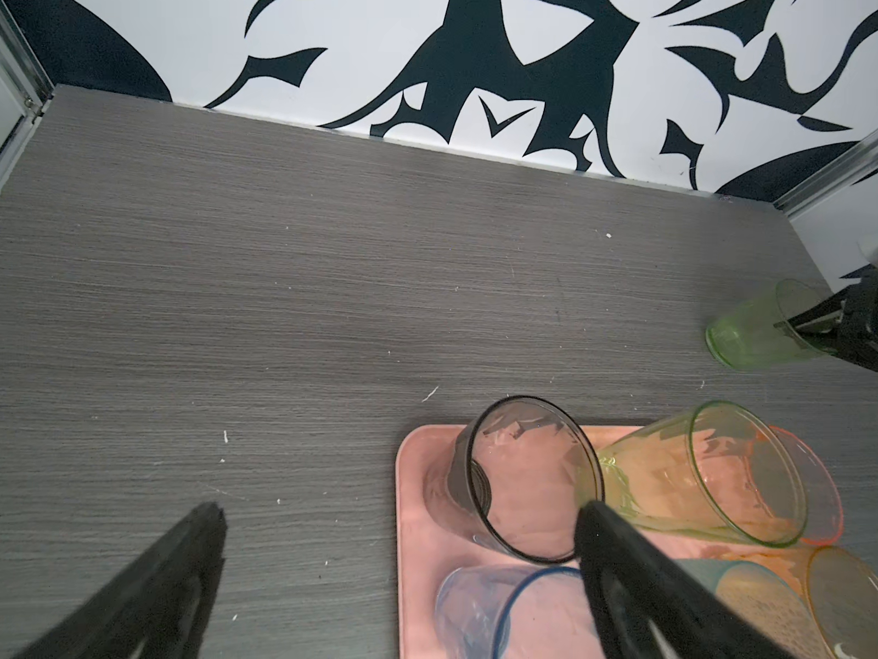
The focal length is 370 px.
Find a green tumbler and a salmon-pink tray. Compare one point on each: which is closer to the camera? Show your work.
Green tumbler: pixel (752, 339), depth: about 42.7 cm
Salmon-pink tray: pixel (433, 552), depth: about 30.3 cm
Depths: 30.3 < 42.7
Closer: salmon-pink tray
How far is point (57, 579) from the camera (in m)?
0.251
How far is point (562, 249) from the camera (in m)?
0.493
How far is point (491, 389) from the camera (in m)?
0.382
